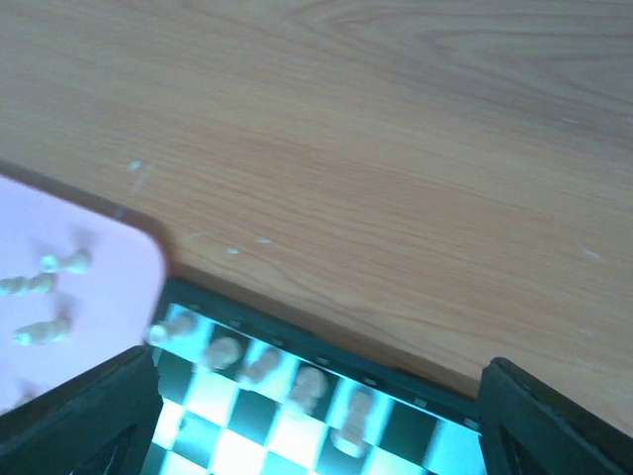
Prompt: In which lateral direction, left or right, does the pink tray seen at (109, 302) sit relative to the gripper?
Response: left

Prompt: Determine if the end effector, advanced 90 mm along its pointing direction, would still be short of the pink tray.
Response: yes

